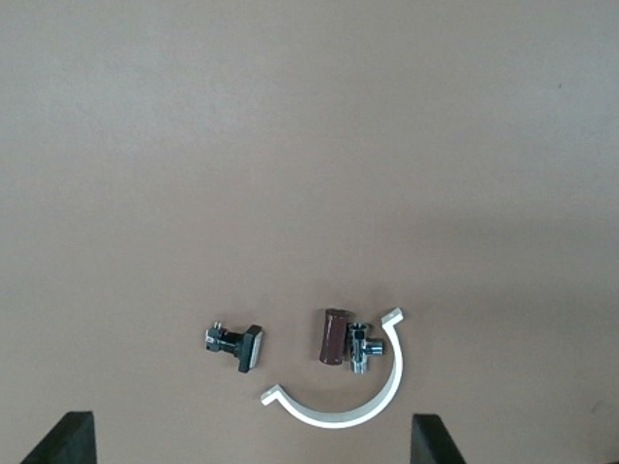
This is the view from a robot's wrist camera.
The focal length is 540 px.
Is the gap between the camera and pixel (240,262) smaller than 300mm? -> Nope
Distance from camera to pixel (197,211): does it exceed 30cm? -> Yep
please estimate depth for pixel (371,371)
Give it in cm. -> Pixel (371,371) sits about 65.2cm away.
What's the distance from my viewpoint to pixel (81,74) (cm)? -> About 60.0cm.
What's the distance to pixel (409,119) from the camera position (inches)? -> Its depth is about 23.8in.
